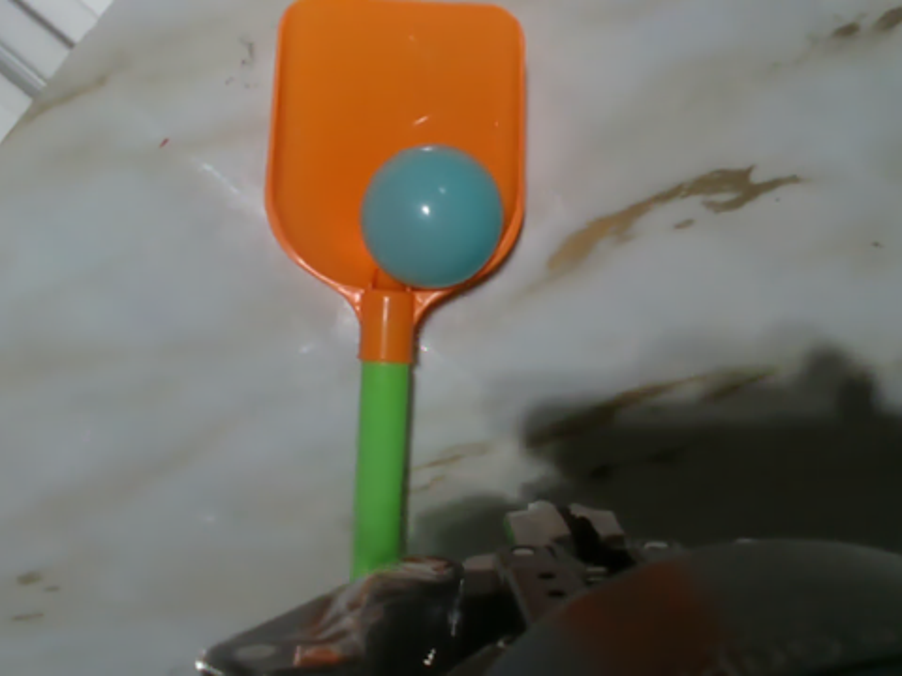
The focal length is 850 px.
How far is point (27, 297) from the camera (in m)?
0.367
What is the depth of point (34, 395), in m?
0.368
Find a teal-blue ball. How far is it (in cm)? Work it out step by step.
Position in the image: (433, 203)
Edge pixels: (361, 217), (502, 217)
Span in the image = 502 - 361 = 141 px
True span ≈ 5.3 cm
Depth = focal length × true span / span in the image = 850 × 5.3 / 141 = 32.0 cm
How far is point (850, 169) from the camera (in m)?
0.357
